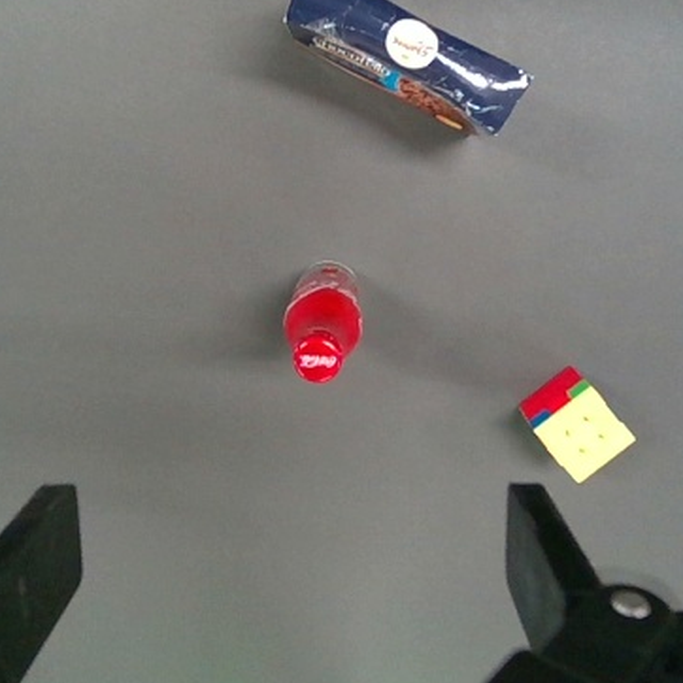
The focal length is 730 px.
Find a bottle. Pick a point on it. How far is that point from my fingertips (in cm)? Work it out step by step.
Where the fingertips would meet: pixel (286, 497), depth ~ 15.5 cm
Bottle: pixel (325, 308), depth ~ 45.5 cm
Ahead = object depth - fingertip depth = 45.5 - 15.5 = 30.0 cm
Right of the fingertips ~ 0.6 cm
Down from the fingertips ~ -1.6 cm
Distance = sqrt(ahead**2 + right**2 + down**2) = sqrt(30.0**2 + 0.6**2 + (-1.6)**2) = 30.0 cm
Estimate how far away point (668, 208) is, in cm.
57.7
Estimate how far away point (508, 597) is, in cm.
62.8
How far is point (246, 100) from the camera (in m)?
0.572
